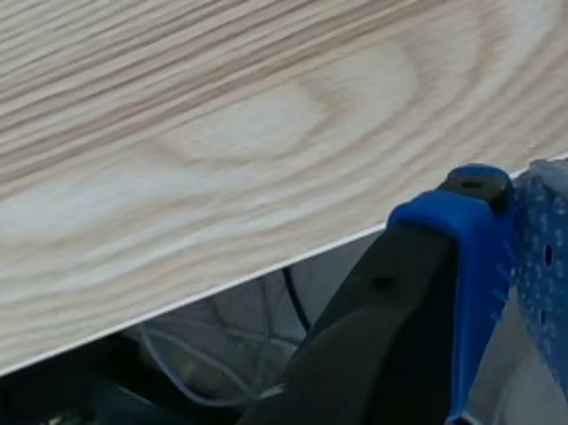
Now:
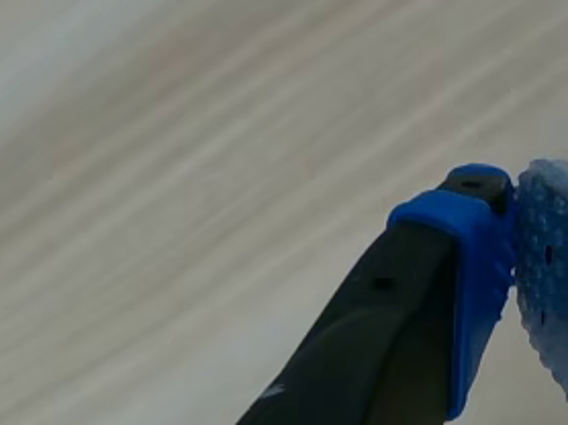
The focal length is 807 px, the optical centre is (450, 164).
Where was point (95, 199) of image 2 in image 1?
out of view
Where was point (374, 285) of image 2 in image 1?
on the gripper
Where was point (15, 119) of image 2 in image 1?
out of view
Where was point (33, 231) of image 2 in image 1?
out of view
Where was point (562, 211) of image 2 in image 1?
on the gripper
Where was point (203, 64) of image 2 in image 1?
out of view
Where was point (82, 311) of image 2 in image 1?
out of view
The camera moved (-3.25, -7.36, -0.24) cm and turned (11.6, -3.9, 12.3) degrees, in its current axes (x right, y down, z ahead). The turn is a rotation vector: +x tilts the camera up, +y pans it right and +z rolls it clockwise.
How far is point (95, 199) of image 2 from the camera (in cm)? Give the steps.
In image 1: out of view, so can't triangulate
Depth ≈ 20.2 cm
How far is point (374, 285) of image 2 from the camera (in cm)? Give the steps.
In image 1: it moves with the camera, so can't triangulate
Depth ≈ 9.4 cm
